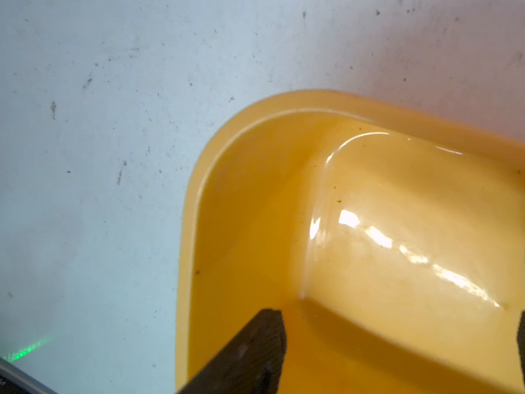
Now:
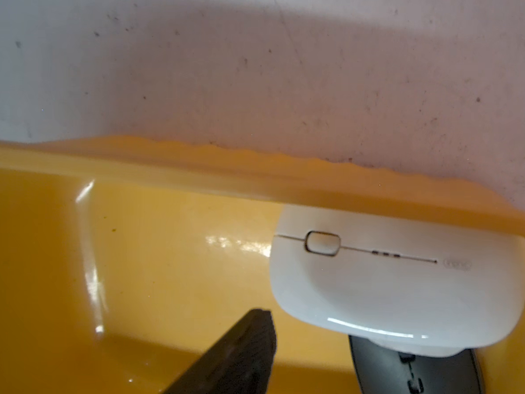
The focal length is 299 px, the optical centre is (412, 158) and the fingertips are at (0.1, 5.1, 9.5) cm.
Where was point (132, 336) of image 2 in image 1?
[324, 305]
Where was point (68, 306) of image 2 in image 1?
[285, 263]
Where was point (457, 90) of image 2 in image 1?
out of view
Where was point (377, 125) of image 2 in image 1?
out of view
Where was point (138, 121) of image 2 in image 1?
[392, 101]
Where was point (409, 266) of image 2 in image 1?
out of view
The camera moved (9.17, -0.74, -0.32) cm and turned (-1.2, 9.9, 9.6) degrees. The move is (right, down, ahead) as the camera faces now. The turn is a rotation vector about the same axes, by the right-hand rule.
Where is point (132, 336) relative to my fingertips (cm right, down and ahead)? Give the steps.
In image 1: (324, 305)
Lens distortion: small
Corrected for the turn = (324, 305) rotated by (1.2, -9.9, -9.6) degrees = (293, 324)
Disparity in x = 293 - 132 = 161 px
Pixels from centre = 293 - 412 = -119 px
Depth = (focal length × move right - pixels from centre × move ahead) / disparity = (299 × 9.17 - (-119) × (-0.32)) / 161 = (2741.83 - 38.08) / 161 = 2703.75 / 161 = 16.8 cm
Right of the camera ≈ -15.8 cm
Down from the camera ≈ 9.4 cm
Offset = (right, down, depth) - fingertips = (-15.8, 9.4, 16.8) - (0.1, 5.1, 9.5) = (-15.9, 4.3, 7.3) cm
Between the fingers? no
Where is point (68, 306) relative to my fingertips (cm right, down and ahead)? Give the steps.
In image 1: (285, 263)
Lens distortion: small
Corrected for the turn = (285, 263) rotated by (1.2, -9.9, -9.6) degrees = (241, 291)
Disparity in x = 241 - 68 = 173 px
Pixels from centre = 241 - 412 = -171 px
Depth = (focal length × move right - pixels from centre × move ahead) / disparity = (299 × 9.17 - (-171) × (-0.32)) / 173 = (2741.83 - 54.72) / 173 = 2687.11 / 173 = 15.5 cm
Right of the camera ≈ -17.9 cm
Down from the camera ≈ 7.2 cm
Offset = (right, down, depth) - fingertips = (-17.9, 7.2, 15.5) - (0.1, 5.1, 9.5) = (-18.0, 2.1, 6.0) cm
Between the fingers? no
